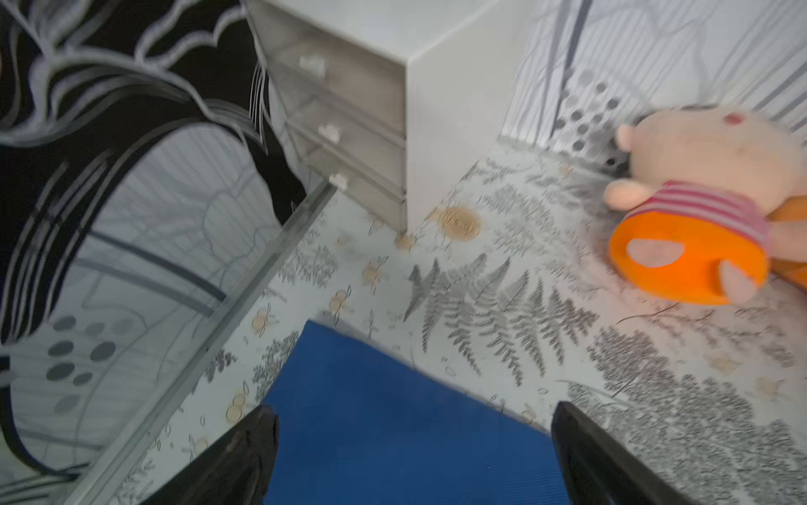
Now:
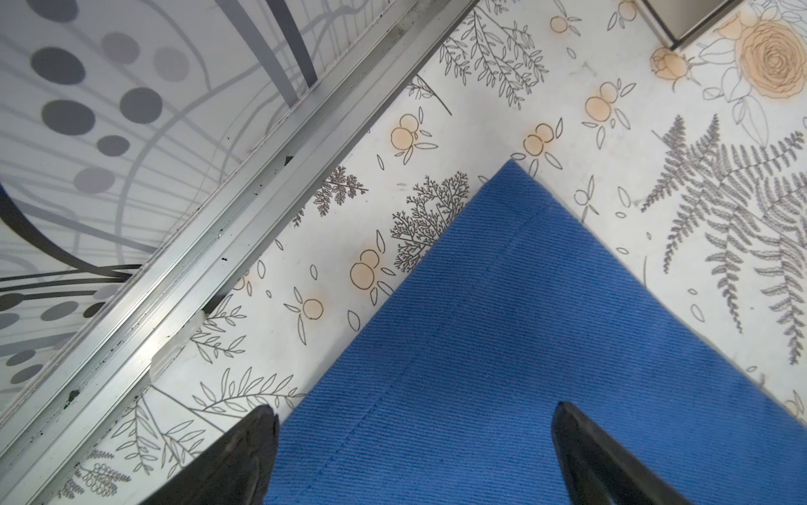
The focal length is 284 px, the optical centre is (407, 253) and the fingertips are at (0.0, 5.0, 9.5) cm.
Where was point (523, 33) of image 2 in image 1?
[324, 249]
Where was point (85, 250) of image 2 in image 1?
[50, 455]
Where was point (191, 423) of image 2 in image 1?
out of view
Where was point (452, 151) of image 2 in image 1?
[288, 321]
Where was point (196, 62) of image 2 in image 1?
[137, 319]
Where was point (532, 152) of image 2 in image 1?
[334, 308]
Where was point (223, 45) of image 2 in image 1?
[155, 305]
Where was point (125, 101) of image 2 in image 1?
[93, 353]
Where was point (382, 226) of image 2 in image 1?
[246, 378]
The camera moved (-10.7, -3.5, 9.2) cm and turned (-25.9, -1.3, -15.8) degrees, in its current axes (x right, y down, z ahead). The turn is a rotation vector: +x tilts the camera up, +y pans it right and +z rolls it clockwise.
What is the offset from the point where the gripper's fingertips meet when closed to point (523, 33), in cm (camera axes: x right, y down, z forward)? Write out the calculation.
Same point in image 1: (324, 249)
Lens distortion: small
With the camera's turn undone = (324, 249) rotated by (25.9, 1.3, 15.8) degrees = (344, 86)
Parallax in x = 344 - 523 = -179 px
Pixels from centre = 344 - 407 = -63 px
Depth = (focal length · move right - pixels from centre · move ahead) / parallax = (284 · (-10.7) - (-63) · 9.2) / (-179) = (-3038.8 - (-579.6)) / (-179) = -2459.2 / (-179) = 13.7 cm
Right of the camera ≈ 5.6 cm
Down from the camera ≈ -10.0 cm
Offset = (right, down, depth) - fingertips = (5.6, -10.0, 13.7) - (0.0, 5.0, 9.5) = (5.6, -15.0, 4.2) cm
Would the fingertips close on that exact spot? no
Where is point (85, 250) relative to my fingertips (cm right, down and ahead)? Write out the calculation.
Same point in image 1: (50, 455)
Lens distortion: small, but non-square pixels can throw off triangulation
Estimated depth ≈ 13.5 cm
Right of the camera = (x - centre x) · depth / focal length = (85 - 407) · 13.5 / 284 = -15.3 cm
Down from the camera = (y - centre y) · depth / focal length = (250 - 253) · 13.5 / 284 = -0.1 cm
Offset = (right, down, depth) - fingertips = (-15.3, -0.1, 13.5) - (0.0, 5.0, 9.5) = (-15.3, -5.1, 4.0) cm
Would the fingertips close on that exact spot? no
